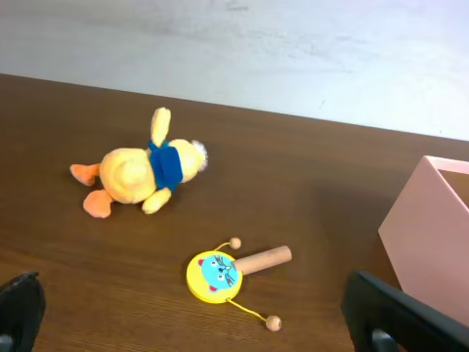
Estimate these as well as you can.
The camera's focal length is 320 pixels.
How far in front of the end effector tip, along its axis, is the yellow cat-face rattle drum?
14.6 cm.
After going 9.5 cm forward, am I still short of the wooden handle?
Yep.
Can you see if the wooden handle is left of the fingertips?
Nope.
